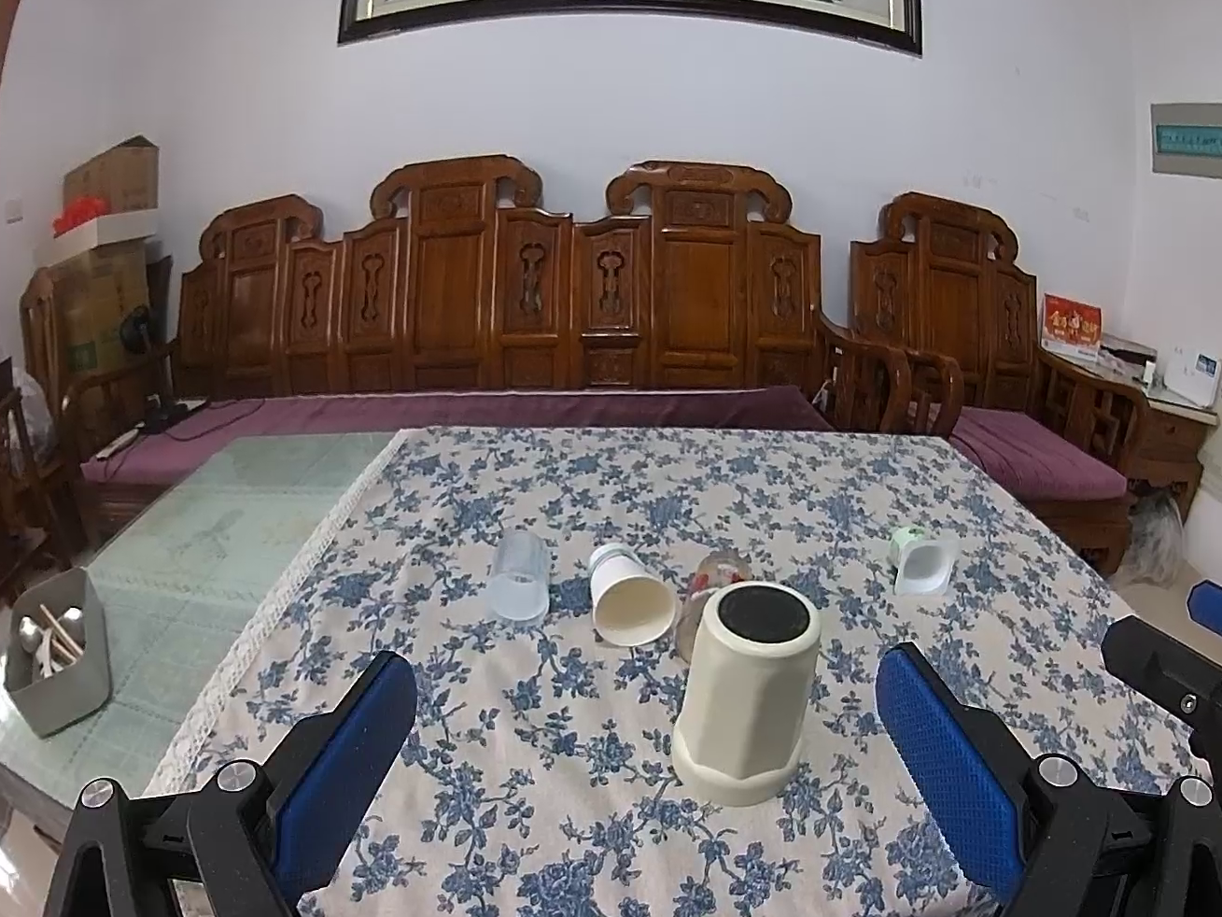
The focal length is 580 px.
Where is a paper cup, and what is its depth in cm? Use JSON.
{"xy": [636, 608], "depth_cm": 47.3}
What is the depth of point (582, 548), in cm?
61.9
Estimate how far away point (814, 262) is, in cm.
149.8
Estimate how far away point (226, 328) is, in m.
1.464
